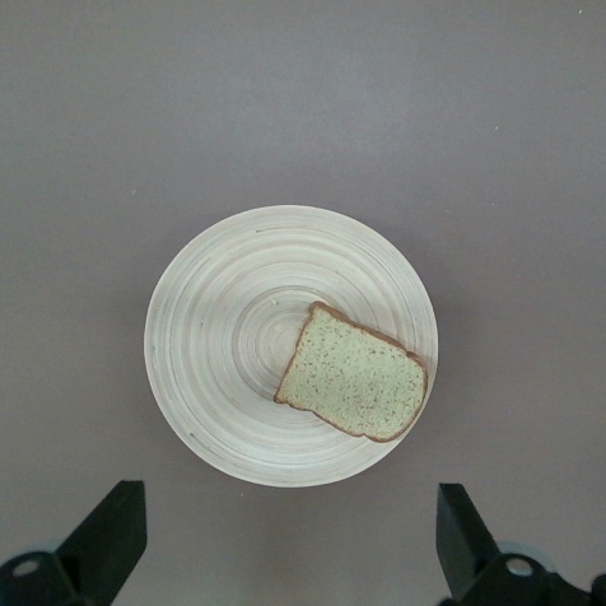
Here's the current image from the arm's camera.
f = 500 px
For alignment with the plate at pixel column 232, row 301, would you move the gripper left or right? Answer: From what I can see, left.
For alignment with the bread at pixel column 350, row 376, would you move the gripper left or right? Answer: From what I can see, right.
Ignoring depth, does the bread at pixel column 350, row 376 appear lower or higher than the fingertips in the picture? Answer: In the picture, the bread at pixel column 350, row 376 appears higher than the fingertips.
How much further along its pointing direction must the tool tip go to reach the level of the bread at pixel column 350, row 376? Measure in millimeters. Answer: Roughly 340 millimeters ahead of the tips.
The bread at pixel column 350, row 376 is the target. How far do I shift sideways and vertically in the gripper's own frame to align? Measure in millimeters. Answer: Move the gripper 36 millimeters right and 40 millimeters down.
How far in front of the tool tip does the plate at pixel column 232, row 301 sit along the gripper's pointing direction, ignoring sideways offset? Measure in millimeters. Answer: 353 millimeters.
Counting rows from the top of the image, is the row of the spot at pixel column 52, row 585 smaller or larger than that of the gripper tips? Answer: The row number is larger for the spot at pixel column 52, row 585.
